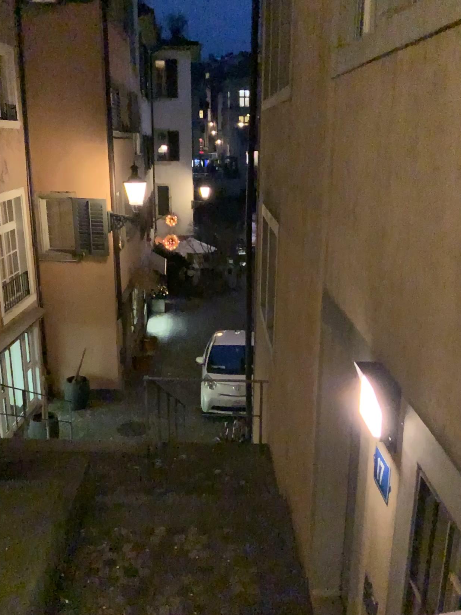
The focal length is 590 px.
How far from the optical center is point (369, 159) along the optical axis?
2564mm

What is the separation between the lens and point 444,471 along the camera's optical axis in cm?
170

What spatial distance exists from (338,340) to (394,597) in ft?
4.59

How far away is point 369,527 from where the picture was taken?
2551 mm

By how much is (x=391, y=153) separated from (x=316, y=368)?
1.88m

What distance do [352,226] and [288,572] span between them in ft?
9.40

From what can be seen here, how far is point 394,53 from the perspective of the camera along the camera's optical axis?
2.16 metres

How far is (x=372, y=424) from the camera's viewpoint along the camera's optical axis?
233 centimetres

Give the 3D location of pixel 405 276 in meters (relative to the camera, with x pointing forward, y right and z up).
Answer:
(2.04, 0.61, 0.11)

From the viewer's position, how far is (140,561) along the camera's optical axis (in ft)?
14.9

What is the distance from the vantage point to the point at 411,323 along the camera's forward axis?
199 centimetres

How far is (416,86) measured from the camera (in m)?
1.93

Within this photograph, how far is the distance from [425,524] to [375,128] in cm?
155

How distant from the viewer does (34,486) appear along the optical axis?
4.51 m

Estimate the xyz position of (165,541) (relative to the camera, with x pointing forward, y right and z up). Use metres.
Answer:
(4.80, -0.53, -1.91)

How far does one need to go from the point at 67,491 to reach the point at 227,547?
4.45 ft

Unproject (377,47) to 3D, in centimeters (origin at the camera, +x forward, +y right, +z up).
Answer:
(234, 58, 103)
